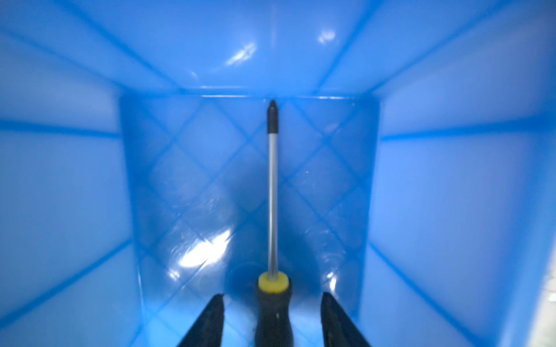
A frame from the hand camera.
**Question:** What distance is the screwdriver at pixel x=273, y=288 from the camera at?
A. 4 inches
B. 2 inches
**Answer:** A.

